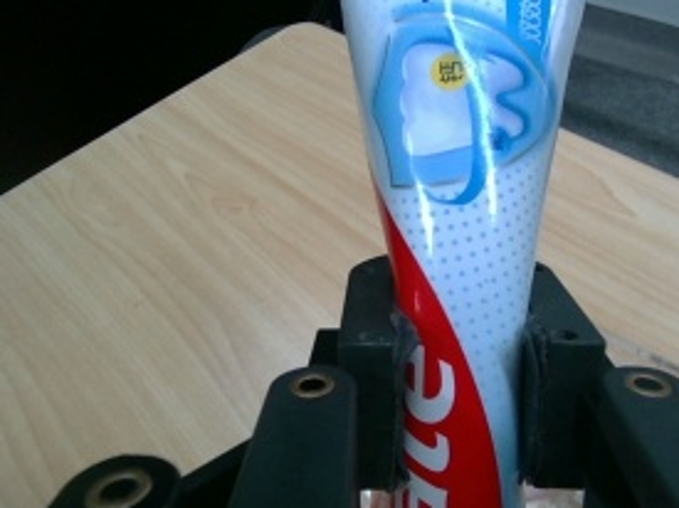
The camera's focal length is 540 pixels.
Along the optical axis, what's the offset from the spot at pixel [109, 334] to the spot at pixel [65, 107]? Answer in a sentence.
The spot at pixel [65, 107] sits 37.4 cm further back.
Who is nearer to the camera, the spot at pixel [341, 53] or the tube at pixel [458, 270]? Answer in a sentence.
The tube at pixel [458, 270] is the nearer one.
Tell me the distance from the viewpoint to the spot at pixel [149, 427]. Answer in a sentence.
It's roughly 29.2 cm from the lens.
